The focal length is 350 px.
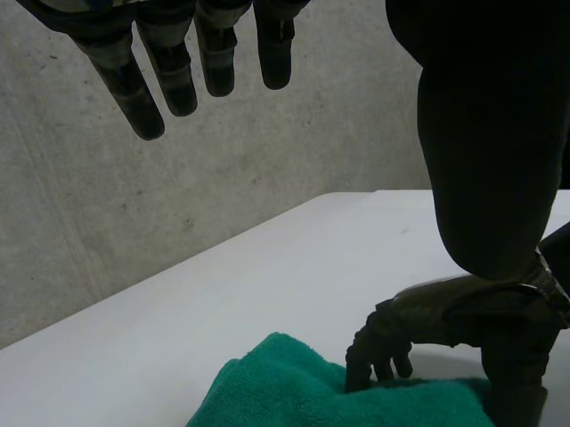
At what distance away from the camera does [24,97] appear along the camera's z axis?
1.825 ft

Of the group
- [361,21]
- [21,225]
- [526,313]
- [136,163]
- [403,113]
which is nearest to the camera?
[526,313]

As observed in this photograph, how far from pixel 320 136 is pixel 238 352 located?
2.466 ft

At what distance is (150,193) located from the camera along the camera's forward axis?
69.9 centimetres

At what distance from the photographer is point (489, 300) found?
0.695ft

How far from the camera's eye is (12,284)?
56.1cm

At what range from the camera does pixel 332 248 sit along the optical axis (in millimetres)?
612

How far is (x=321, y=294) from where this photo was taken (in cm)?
47.2

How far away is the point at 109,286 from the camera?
0.66m

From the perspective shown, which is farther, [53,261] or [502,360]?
[53,261]

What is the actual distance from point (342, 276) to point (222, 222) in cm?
39.2

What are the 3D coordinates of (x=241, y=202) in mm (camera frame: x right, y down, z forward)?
(-107, -34, 848)

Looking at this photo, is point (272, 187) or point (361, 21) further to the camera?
point (361, 21)

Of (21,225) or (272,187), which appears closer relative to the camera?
(21,225)

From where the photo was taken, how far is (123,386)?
1.251 feet

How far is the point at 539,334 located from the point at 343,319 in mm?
225

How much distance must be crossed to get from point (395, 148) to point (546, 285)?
45.46 inches

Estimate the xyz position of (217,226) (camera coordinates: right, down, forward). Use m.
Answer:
(-0.157, 0.023, 0.806)

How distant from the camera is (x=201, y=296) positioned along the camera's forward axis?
552mm

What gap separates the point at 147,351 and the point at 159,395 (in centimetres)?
9.6

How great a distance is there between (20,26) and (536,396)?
0.78 m

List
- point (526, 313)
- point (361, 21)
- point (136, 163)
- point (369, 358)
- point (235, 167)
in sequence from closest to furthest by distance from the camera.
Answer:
1. point (526, 313)
2. point (369, 358)
3. point (136, 163)
4. point (235, 167)
5. point (361, 21)

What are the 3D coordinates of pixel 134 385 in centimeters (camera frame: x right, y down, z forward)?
(-16.4, 18.5, 37.8)
